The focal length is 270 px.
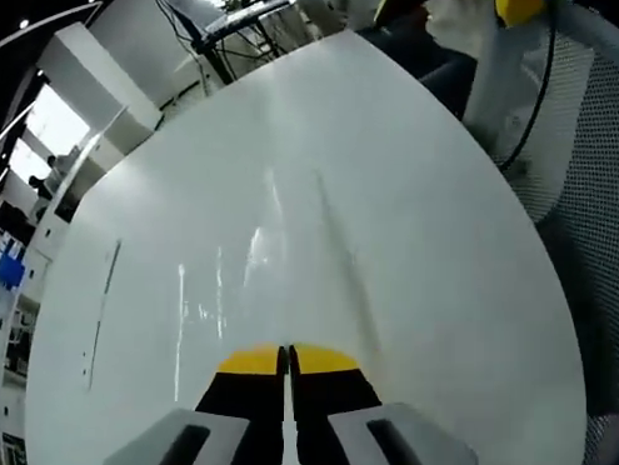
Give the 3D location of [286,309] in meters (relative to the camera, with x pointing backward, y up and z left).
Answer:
(-0.223, -0.067, 0.019)

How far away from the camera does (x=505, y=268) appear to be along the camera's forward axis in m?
0.161

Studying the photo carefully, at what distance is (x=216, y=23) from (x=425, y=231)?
90.3 centimetres

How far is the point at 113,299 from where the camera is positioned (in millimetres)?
341

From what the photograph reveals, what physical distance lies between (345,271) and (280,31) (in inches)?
82.89

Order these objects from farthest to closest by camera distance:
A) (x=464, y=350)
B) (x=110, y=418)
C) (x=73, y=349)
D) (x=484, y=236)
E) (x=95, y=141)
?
(x=95, y=141), (x=73, y=349), (x=110, y=418), (x=484, y=236), (x=464, y=350)

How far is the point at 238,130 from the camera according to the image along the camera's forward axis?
43.7 cm

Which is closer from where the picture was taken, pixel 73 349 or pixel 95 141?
pixel 73 349

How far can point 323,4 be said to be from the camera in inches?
62.78

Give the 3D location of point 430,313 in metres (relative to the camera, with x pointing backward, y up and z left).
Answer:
(-0.173, -0.059, -0.089)

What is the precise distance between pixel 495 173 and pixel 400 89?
190 millimetres

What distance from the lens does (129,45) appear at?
9.438 ft

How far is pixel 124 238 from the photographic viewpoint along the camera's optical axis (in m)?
0.428

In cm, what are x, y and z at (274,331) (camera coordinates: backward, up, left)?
(-21.5, -8.5, 2.9)

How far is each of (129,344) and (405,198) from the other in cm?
37.8

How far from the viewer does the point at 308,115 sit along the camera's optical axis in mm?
368

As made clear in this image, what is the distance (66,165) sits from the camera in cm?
269.8

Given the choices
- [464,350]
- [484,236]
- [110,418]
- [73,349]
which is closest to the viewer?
[464,350]

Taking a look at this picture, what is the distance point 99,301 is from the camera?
0.358 m

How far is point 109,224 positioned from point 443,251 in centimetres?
66.7

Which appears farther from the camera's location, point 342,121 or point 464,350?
point 342,121

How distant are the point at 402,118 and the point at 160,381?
0.414 metres

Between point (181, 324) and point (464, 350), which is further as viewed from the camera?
point (181, 324)
